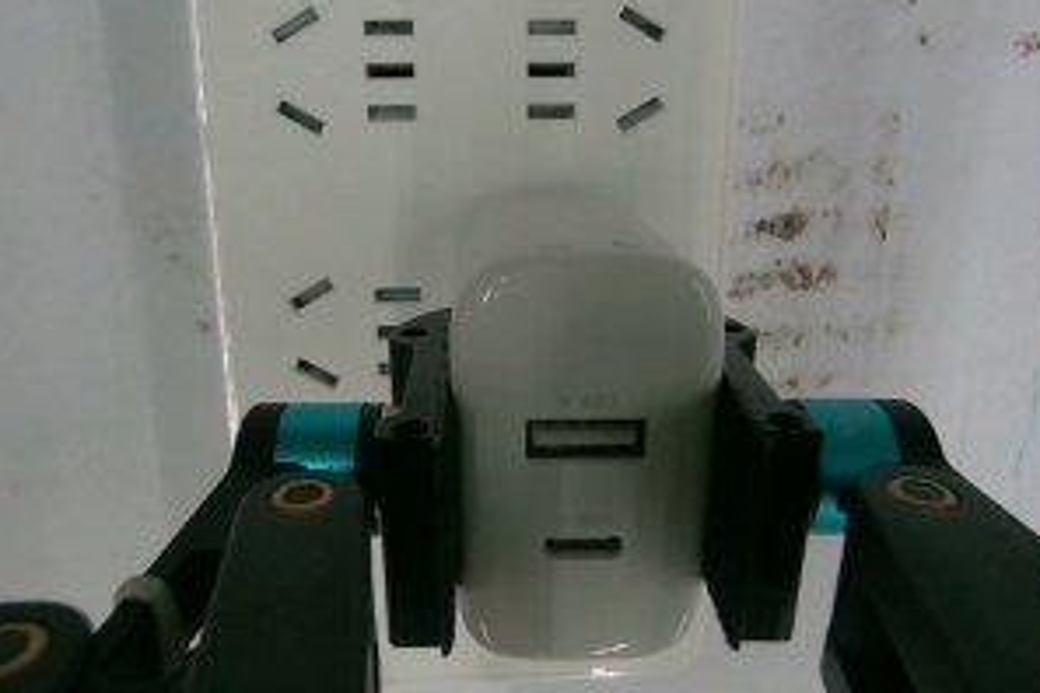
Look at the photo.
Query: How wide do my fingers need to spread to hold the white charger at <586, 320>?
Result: Approx. 0.03 m.
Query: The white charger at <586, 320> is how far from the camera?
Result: Approx. 0.08 m.
